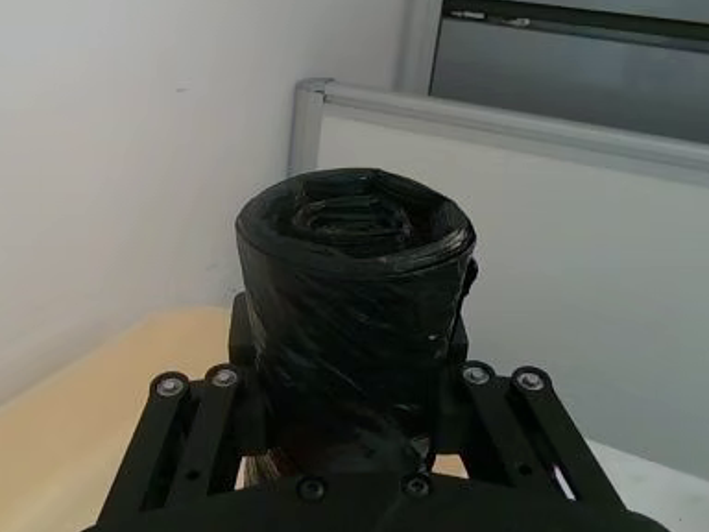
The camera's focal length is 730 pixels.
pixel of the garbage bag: (351, 311)
